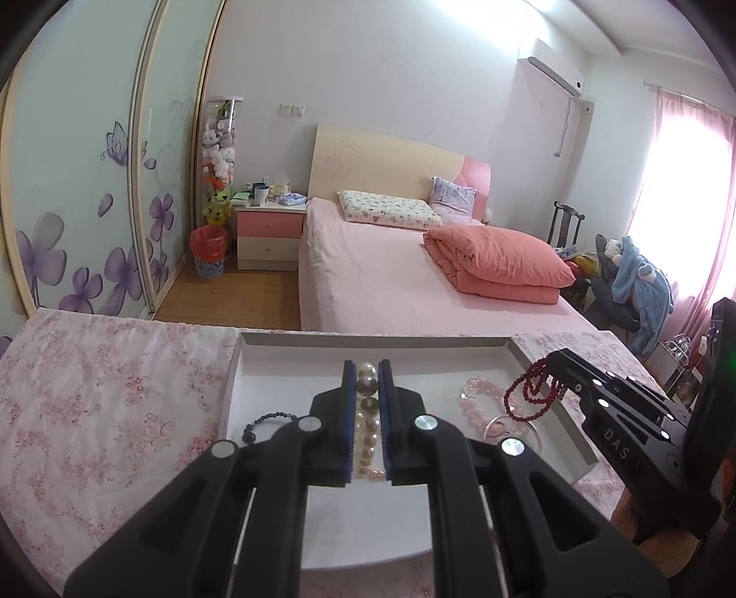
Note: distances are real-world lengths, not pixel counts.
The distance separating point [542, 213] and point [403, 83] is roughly 200 cm.
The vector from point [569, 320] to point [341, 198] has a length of 158 cm.
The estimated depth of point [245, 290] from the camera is 163 cm.
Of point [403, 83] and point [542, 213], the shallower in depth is point [403, 83].
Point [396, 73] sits 159 cm from the camera.
